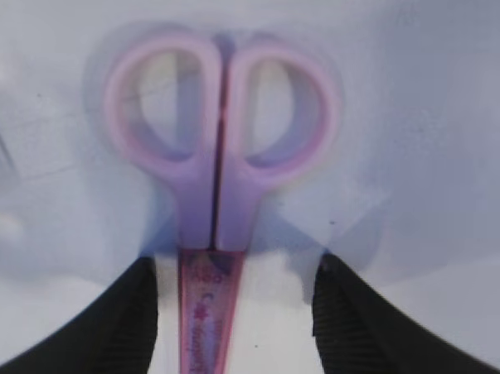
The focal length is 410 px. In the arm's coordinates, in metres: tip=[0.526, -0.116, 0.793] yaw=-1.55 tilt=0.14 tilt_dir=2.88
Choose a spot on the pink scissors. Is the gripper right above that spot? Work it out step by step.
Pink scissors: at (217, 207)
Spot straight below the gripper: (232, 268)
Error right in the image ≈ -0.003 m
Error up in the image ≈ 0.026 m
Image right, in the arm's axes = (cos(yaw), sin(yaw)) = (cos(-1.55), sin(-1.55)) = (0.021, -1.000)
Image up, in the arm's axes = (-sin(yaw), cos(yaw)) = (1.000, 0.021)
Move = error right × image right + error up × image up = -0.003 × (0.021, -1.000) + 0.026 × (1.000, 0.021) = (0.026, 0.004) m
Goal = tip + move = (0.526, -0.116) + (0.026, 0.004) = (0.552, -0.112) m
Distance to move = √(0.026² + 0.004²) = 0.026 m
Lined up (within 0.02 m)? 0.026 ≥ 0.02, so no
